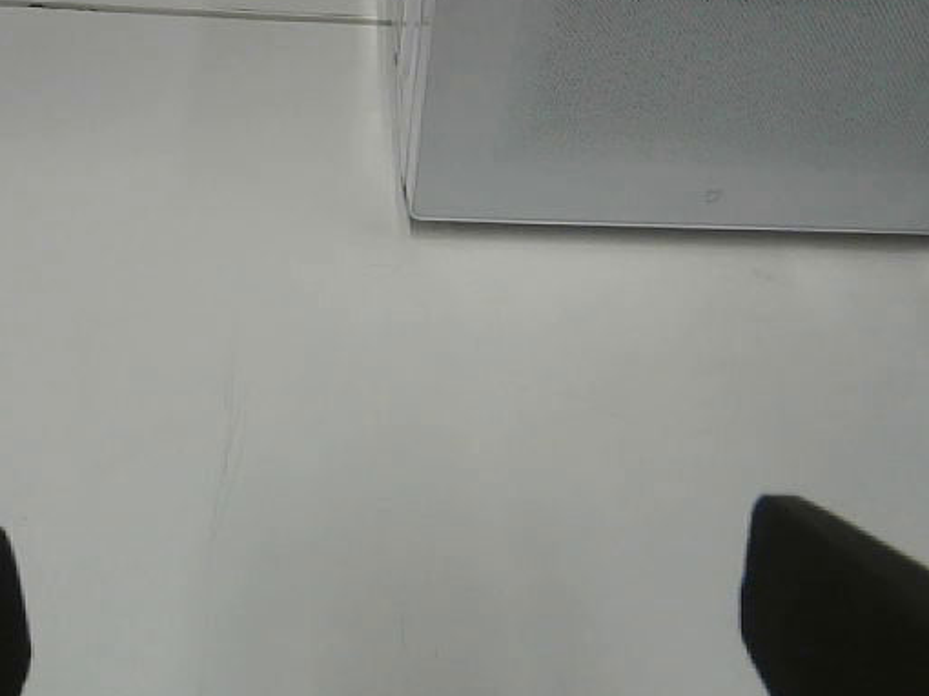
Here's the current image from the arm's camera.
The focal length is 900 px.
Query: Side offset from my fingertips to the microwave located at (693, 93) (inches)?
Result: Right 6.3in.
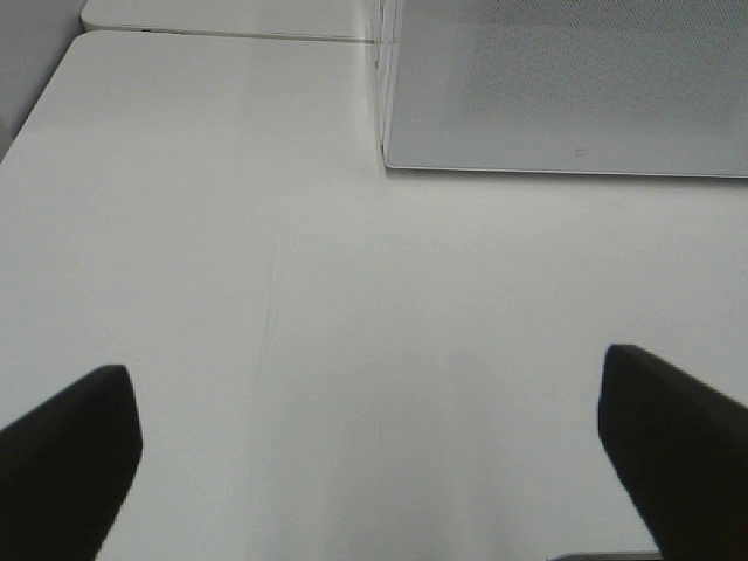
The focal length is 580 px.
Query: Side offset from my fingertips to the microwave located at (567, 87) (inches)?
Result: Right 6.3in.
